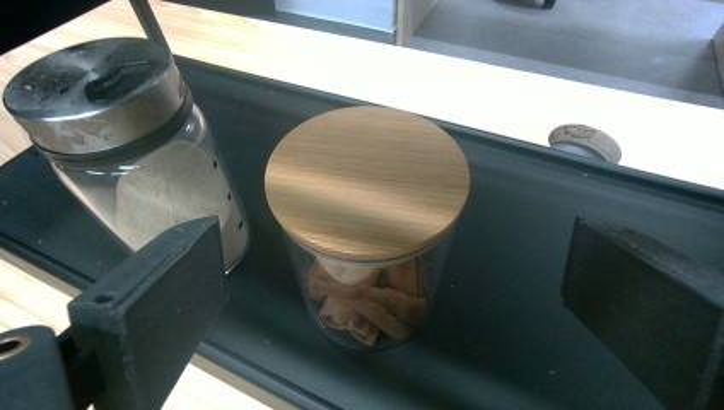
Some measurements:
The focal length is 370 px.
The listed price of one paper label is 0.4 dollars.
(1) Which one is more distant from the lens: the spot at pixel (567, 226) or the spot at pixel (86, 101)? Use a full sentence.
Solution: Between the spot at pixel (567, 226) and the spot at pixel (86, 101), the one lying at greater depth is the spot at pixel (567, 226).
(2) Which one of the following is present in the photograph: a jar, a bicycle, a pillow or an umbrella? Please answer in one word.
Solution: Jar
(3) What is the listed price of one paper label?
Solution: The listed price of one paper label is 0.4 dollars.
(4) i need the depth for the small round stopper at (586, 142)
Use a full sentence.
Solution: The small round stopper at (586, 142) has a depth from the camera of 25.9 centimetres.
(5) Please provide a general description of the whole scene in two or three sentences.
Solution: Two clear containers, one with a round wooden lid and one with a metallic lid, are on a dark tray resting on a light wooden surface. The wooden-lidded container holds brown pieces, while the other holds a pale substance. Dark gripper jaws extend into view from both sides, and a small round object lies near the far edge of the tray.
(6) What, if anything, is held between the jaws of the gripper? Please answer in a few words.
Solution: Nothing; the jaws are open.
(7) Could you estimate how far the spot at pixel (446, 376) is from the camera? Use a full sentence.
Solution: Seen from the camera, the spot at pixel (446, 376) lies at a depth of 15.5 centimetres.
